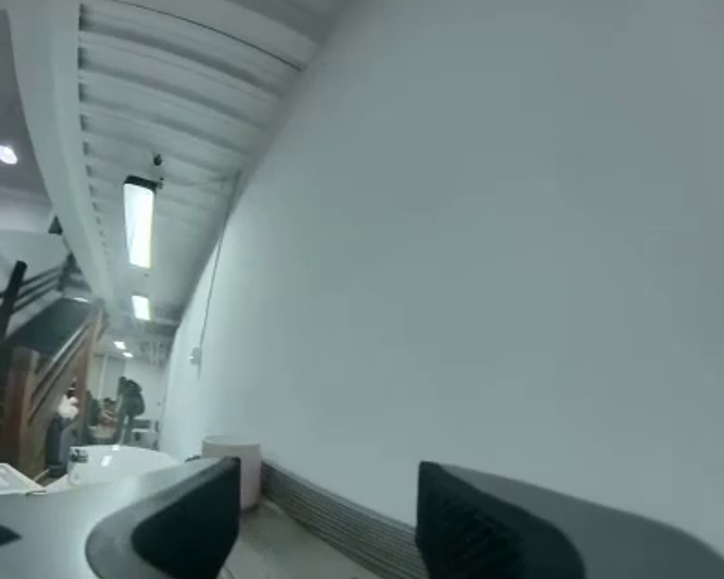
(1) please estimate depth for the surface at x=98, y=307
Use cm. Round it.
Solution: It's roughly 316 centimetres from the lens.
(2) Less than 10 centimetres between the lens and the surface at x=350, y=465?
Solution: nope
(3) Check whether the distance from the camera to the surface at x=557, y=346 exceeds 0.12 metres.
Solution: yep
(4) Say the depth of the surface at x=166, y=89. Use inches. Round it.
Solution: Maybe 45 inches.
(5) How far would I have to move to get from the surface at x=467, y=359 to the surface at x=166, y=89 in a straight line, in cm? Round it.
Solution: Around 186 centimetres.
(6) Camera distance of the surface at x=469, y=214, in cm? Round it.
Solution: Depth: 26 centimetres.
